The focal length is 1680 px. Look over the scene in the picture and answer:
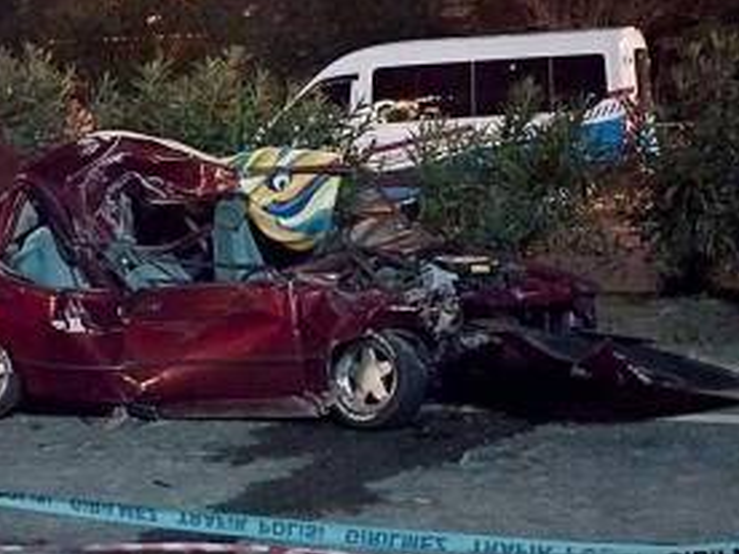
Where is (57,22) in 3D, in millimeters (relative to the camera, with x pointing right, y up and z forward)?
(-8687, 7090, 46155)

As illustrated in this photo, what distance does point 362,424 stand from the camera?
8664mm

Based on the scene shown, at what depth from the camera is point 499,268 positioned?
30.4 ft

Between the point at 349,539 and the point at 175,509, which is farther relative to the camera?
the point at 175,509

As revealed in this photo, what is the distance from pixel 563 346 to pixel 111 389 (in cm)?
238

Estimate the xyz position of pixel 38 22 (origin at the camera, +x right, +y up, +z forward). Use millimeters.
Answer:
(-10586, 8150, 53008)

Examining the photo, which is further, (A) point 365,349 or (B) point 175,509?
(A) point 365,349

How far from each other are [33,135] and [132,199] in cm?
422

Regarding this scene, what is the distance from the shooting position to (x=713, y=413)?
9321 millimetres

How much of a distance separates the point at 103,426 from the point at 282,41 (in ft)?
112

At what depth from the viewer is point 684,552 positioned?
535cm

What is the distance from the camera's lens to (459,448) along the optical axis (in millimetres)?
8364

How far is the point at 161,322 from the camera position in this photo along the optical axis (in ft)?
28.8

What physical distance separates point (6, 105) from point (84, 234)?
15.9ft

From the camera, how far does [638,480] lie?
7607 mm

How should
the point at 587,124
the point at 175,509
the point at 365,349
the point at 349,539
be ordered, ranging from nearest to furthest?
1. the point at 349,539
2. the point at 175,509
3. the point at 365,349
4. the point at 587,124

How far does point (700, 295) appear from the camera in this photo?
12.4 meters

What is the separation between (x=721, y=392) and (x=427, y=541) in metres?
4.41

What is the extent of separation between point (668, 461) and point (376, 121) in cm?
641

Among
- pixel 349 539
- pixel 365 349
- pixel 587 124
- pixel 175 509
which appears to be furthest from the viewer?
pixel 587 124

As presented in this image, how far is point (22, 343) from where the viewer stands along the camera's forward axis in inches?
359

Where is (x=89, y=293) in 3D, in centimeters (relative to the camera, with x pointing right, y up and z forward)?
(-151, -9, 900)

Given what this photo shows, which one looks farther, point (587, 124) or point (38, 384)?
point (587, 124)
